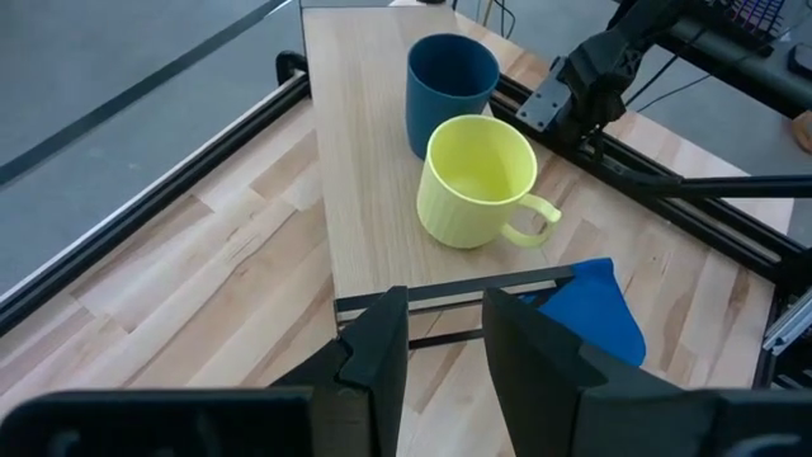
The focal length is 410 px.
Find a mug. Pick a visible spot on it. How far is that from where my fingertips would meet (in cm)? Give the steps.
Where the fingertips would meet: at (447, 304), depth ≈ 11.0 cm
Mug: at (480, 180), depth ≈ 37.9 cm
Forward = object depth - fingertip depth = 37.9 - 11.0 = 26.9 cm
Right of the fingertips ≈ 5.5 cm
Down from the fingertips ≈ -6.6 cm
Straight-line distance = sqrt(forward^2 + right^2 + down^2) = sqrt(26.9^2 + 5.5^2 + (-6.6)^2) = 28.2 cm
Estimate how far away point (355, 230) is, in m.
0.38
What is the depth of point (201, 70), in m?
1.78
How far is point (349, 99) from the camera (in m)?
0.46
